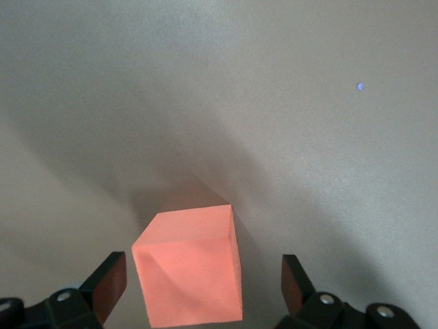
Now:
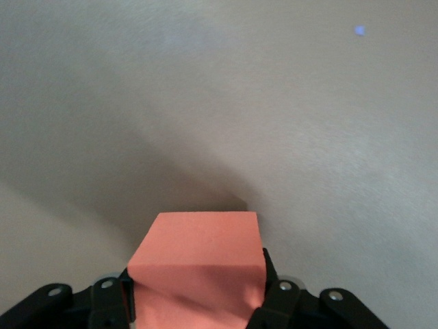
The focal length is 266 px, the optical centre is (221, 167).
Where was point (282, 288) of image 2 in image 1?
on the gripper
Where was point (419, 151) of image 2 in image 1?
[391, 187]
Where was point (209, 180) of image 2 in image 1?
[222, 182]
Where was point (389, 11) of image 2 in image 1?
[384, 76]
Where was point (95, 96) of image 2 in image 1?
[142, 99]
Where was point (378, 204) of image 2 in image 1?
[353, 224]
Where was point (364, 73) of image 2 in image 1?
[358, 119]
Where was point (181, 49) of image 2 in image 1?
[219, 75]
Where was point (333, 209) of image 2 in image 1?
[318, 222]
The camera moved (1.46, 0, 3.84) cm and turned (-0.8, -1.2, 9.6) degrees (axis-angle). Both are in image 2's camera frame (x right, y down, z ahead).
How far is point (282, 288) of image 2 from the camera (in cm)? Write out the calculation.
Same point in image 1: it moves with the camera, so can't triangulate
Estimated depth: about 11.2 cm
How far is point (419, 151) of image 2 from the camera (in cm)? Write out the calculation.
Same point in image 1: (391, 187)
Lens distortion: small
With the camera's turn undone = (391, 187) rotated by (0.8, 1.2, -9.6) degrees = (400, 154)
Shift in x = 400 - 419 = -19 px
Pixels from centre = 400 - 221 = 179 px
Depth = (focal length * move right - pixels from centre * move ahead) / shift = (266 * 1.46 - 179 * 3.84) / (-19) = (388.36 - 687.36) / (-19) = -299 / (-19) = 15.7 cm
